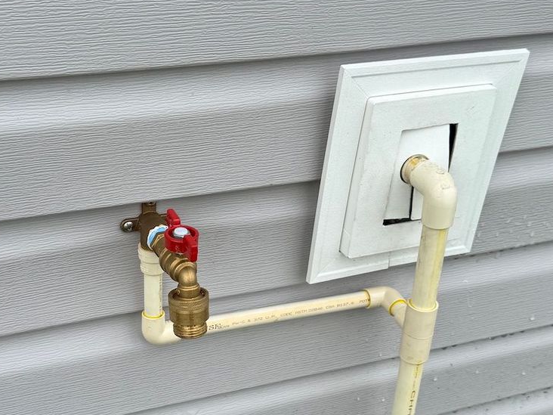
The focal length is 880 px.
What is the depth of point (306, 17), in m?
0.677
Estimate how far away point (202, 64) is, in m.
0.670
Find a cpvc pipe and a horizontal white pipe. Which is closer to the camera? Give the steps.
Cpvc pipe: at (401, 403), depth ≈ 88.0 cm
Horizontal white pipe: at (251, 315), depth ≈ 79.0 cm
Depths: 79.0 < 88.0
Closer to the camera: horizontal white pipe
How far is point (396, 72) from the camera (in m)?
0.717
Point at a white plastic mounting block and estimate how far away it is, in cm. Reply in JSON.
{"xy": [383, 148], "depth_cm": 74.2}
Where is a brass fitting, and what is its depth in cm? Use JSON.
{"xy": [176, 270], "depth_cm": 66.8}
